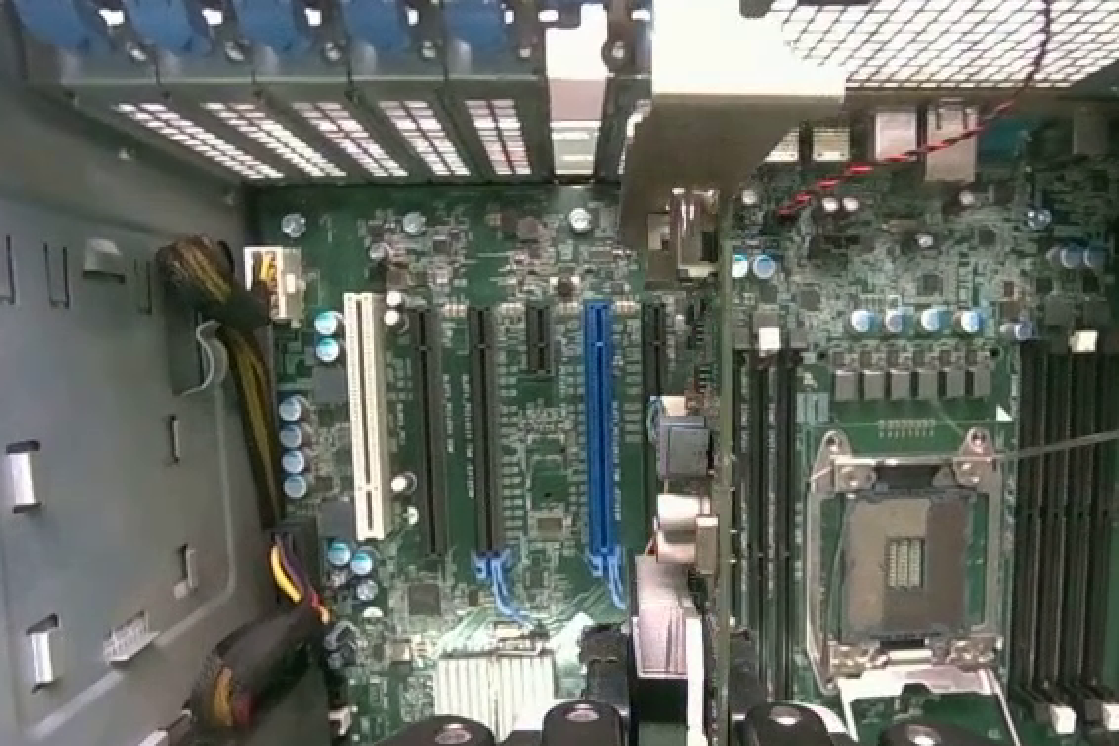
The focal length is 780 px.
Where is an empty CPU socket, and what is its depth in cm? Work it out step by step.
Position in the image: (902, 549)
Edge pixels: (805, 561), (1003, 558)
Apparent span = √((1003 - 805)² + (561 - 558)²) = 198 px
Physical span ≈ 7.8 cm
Depth = focal length × physical span / apparent span = 780 × 7.8 / 198 = 30.7 cm
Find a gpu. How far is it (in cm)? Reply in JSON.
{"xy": [669, 620], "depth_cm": 13.3}
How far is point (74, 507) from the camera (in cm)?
17.5
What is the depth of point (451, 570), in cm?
28.5
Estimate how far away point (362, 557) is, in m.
0.276
